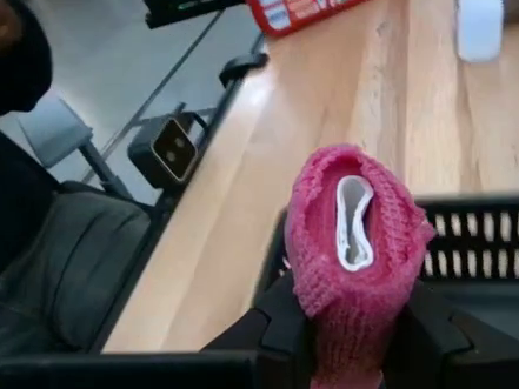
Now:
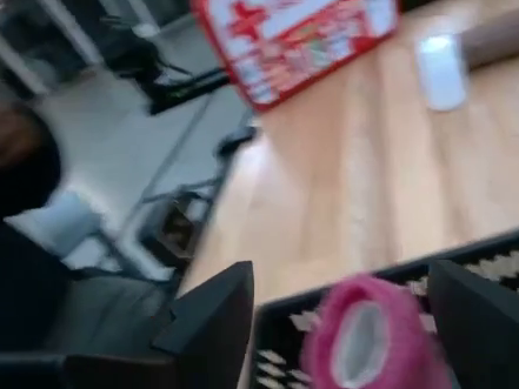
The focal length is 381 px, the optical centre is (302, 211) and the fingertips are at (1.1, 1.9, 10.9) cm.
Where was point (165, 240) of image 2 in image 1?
[161, 158]
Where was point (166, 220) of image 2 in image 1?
[162, 139]
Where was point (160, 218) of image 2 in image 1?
[156, 135]
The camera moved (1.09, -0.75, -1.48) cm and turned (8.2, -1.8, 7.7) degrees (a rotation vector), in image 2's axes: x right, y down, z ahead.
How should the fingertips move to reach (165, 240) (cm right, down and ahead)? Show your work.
Match in image 1: (161, 158)
Lens distortion: small
Without the rotation = (161, 158) rotated by (-8.2, 1.8, -7.7) degrees = (173, 231)
Shift in y = 231 - 240 = -9 px, too small to triangulate
Estimated depth ≈ 32.8 cm
Right of the camera = (x - centre x) × depth / focal length = (165 - 302) × 32.8 / 381 = -11.8 cm
Down from the camera = (y - centre y) × depth / focal length = (240 - 211) × 32.8 / 381 = 2.5 cm
From the fingertips = (right, down, depth) - fingertips = (-11.8, 2.5, 32.8) - (1.1, 1.9, 10.9) = (-12.9, 0.6, 21.9) cm
Would the fingertips close on that exact spot? no
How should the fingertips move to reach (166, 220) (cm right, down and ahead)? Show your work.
Match in image 1: (162, 139)
Lens distortion: small
Without the rotation = (162, 139) rotated by (-8.2, 1.8, -7.7) degrees = (173, 213)
Shift in x = 173 - 166 = 7 px, too small to triangulate
Estimated depth ≈ 33.5 cm
Right of the camera = (x - centre x) × depth / focal length = (166 - 302) × 33.5 / 381 = -12.0 cm
Down from the camera = (y - centre y) × depth / focal length = (220 - 211) × 33.5 / 381 = 0.8 cm
From the fingertips = (right, down, depth) - fingertips = (-12.0, 0.8, 33.5) - (1.1, 1.9, 10.9) = (-13.1, -1.1, 22.6) cm
Would the fingertips close on that exact spot? no
